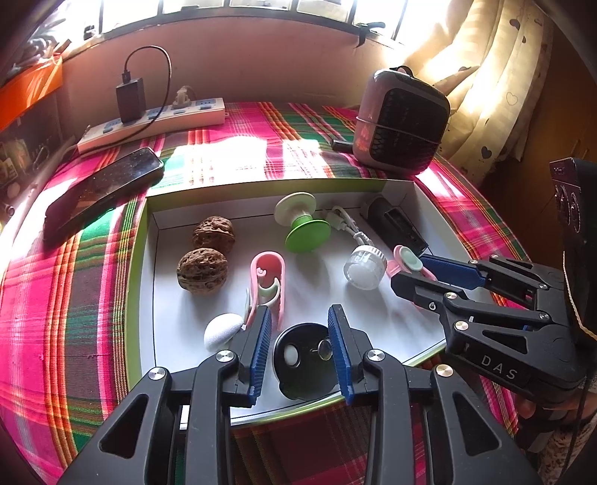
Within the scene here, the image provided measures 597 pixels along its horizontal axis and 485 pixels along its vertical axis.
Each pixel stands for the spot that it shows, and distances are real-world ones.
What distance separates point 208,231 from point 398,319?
144mm

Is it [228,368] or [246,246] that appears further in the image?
[246,246]

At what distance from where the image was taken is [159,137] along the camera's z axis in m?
0.257

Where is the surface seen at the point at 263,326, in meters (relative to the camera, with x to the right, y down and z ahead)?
(-0.016, 0.033, 0.100)

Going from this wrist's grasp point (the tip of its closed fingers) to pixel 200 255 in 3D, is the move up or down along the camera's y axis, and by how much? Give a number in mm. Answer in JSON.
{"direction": "up", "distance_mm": 33}

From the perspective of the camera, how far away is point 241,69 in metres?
0.352

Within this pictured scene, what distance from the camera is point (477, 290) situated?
148mm

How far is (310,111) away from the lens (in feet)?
1.270

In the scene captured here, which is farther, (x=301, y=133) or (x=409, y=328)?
(x=301, y=133)

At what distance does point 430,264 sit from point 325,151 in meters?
0.201

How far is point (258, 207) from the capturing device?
0.584ft

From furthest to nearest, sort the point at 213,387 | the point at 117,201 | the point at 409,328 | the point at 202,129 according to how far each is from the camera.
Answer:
1. the point at 202,129
2. the point at 117,201
3. the point at 409,328
4. the point at 213,387

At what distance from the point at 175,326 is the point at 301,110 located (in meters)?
0.424

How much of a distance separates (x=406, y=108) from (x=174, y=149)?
283 mm

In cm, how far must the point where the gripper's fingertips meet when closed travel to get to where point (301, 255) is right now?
5.1

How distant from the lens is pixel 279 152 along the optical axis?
260 millimetres

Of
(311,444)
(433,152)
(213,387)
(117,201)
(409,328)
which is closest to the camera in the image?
(213,387)

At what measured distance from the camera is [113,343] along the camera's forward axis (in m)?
0.105

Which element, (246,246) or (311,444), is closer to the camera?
(311,444)

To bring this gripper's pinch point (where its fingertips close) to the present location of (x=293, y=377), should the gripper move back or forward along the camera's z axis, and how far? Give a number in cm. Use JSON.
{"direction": "back", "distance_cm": 2.6}

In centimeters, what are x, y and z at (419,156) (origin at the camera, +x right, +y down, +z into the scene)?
(15.4, -12.4, 24.7)

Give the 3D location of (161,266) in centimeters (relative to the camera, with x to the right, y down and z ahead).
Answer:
(-9.7, 1.0, 14.3)

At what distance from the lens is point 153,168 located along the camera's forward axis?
7.59 inches

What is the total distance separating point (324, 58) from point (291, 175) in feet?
1.271

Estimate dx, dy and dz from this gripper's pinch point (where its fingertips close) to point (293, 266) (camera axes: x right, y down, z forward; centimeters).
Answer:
(-0.3, -2.5, 3.3)

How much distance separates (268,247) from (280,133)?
21.1 centimetres

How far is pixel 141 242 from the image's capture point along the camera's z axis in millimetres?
121
